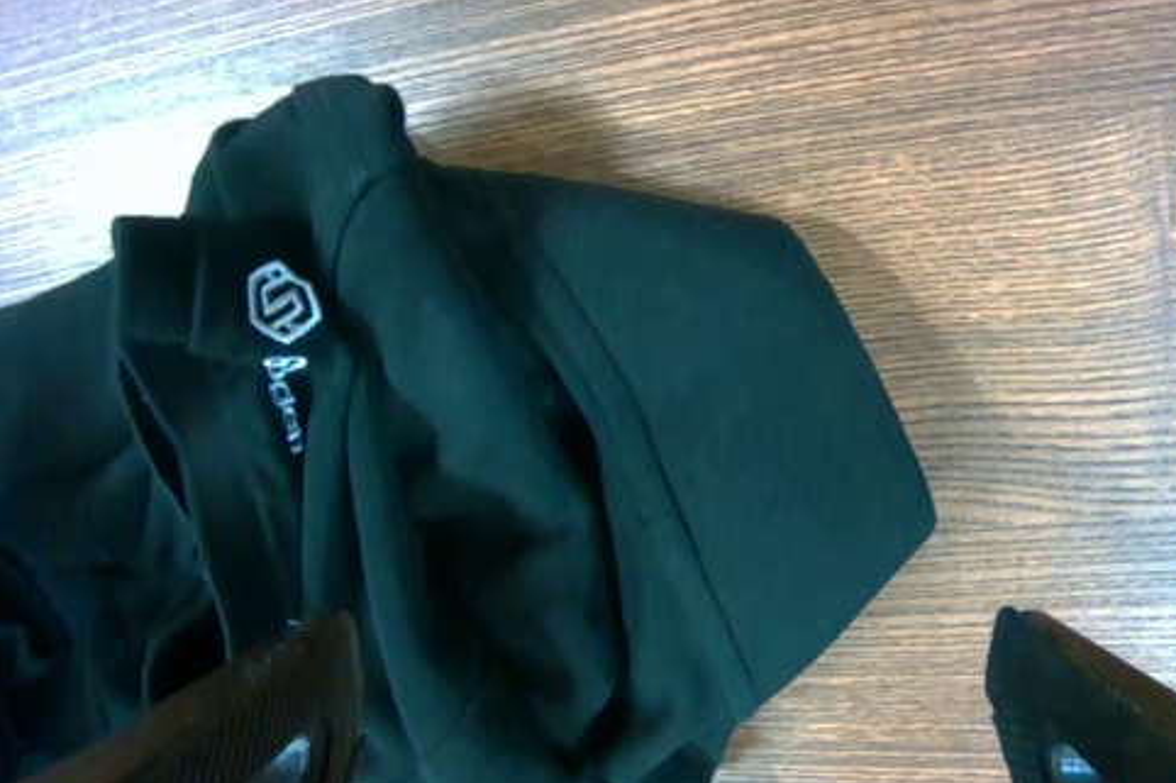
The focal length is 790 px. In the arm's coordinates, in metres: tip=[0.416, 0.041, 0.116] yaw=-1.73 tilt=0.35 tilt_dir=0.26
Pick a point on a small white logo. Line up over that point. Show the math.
Small white logo: at (286, 303)
Where the gripper would land: (756, 448)
Gap right in the image ≈ -0.110 m
Gap up in the image ≈ 0.036 m
Image right, in the arm's axes = (cos(yaw), sin(yaw)) = (cos(-1.73), sin(-1.73)) = (-0.159, -0.987)
Image up, in the arm's axes = (-sin(yaw), cos(yaw)) = (0.987, -0.159)
Move = gap right × image right + gap up × image up = -0.110 × (-0.159, -0.987) + 0.036 × (0.987, -0.159) = (0.053, 0.103) m
Target = tip + move = (0.416, 0.041) + (0.053, 0.103) = (0.469, 0.144) m
Length of the move = √(0.053² + 0.103²) = 0.116 m
Already lined up (within 0.02 m)? 0.116 ≥ 0.02, so no
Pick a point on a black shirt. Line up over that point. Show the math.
Black shirt: at (530, 454)
Where the gripper would land: (756, 448)
Gap right in the image ≈ -0.054 m
Gap up in the image ≈ -0.001 m
Image right, in the arm's axes = (cos(yaw), sin(yaw)) = (cos(-1.73), sin(-1.73)) = (-0.159, -0.987)
Image up, in the arm's axes = (-sin(yaw), cos(yaw)) = (0.987, -0.159)
Move = gap right × image right + gap up × image up = -0.054 × (-0.159, -0.987) + (-0.001) × (0.987, -0.159) = (0.008, 0.053) m
Target = tip + move = (0.416, 0.041) + (0.008, 0.053) = (0.424, 0.094) m
Length of the move = √(0.008² + 0.053²) = 0.054 m
Already lined up (within 0.02 m)? 0.054 ≥ 0.02, so no
